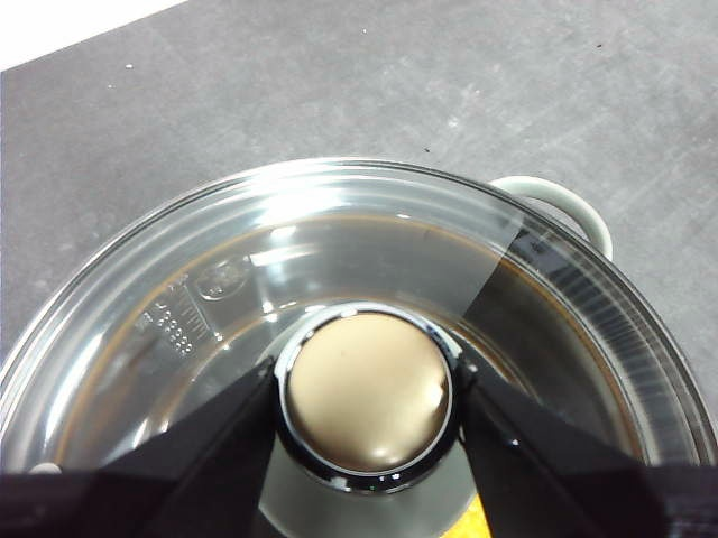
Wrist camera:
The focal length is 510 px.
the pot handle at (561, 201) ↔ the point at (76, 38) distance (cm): 45.8
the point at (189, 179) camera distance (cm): 39.1
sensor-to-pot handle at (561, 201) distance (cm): 24.6
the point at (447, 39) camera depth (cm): 48.7
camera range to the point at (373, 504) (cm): 12.5
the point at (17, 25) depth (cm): 43.3
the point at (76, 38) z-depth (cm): 46.7
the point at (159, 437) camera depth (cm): 9.0
